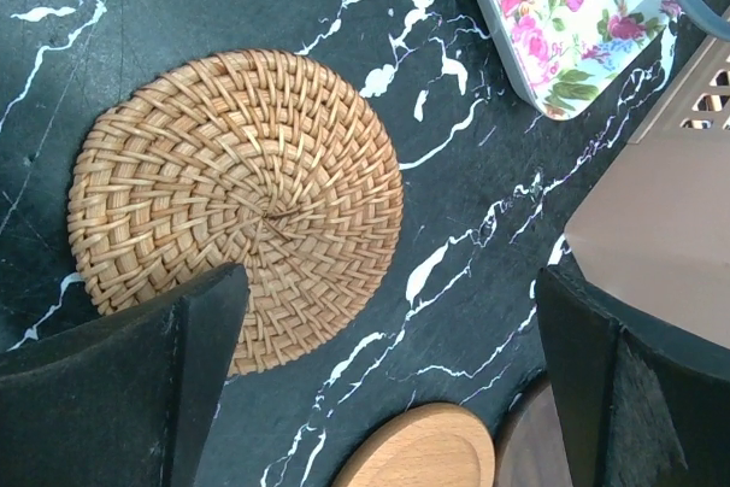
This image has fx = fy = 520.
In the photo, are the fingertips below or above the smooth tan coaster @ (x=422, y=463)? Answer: above
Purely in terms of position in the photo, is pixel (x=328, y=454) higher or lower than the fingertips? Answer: lower
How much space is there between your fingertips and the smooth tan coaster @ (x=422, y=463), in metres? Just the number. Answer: 0.108
